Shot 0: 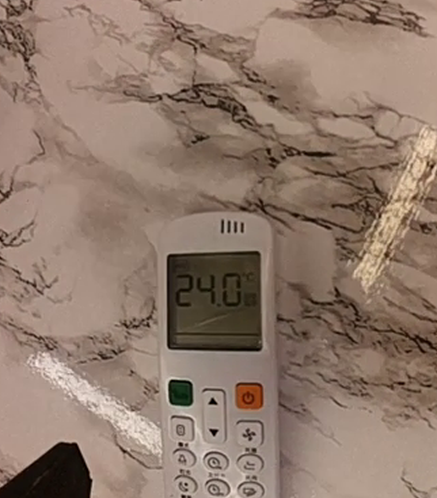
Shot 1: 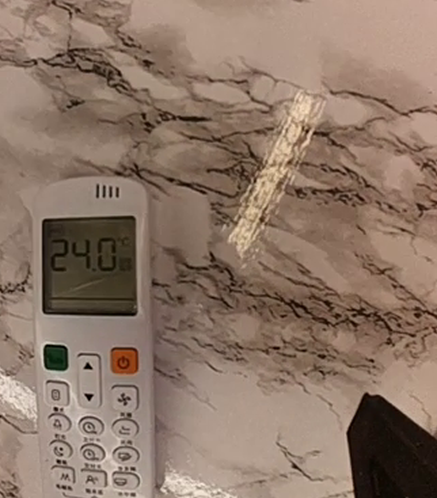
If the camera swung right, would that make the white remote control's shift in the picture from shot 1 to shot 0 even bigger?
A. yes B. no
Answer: B
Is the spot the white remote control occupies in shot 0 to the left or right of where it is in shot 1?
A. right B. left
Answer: A
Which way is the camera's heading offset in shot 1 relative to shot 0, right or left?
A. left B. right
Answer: B
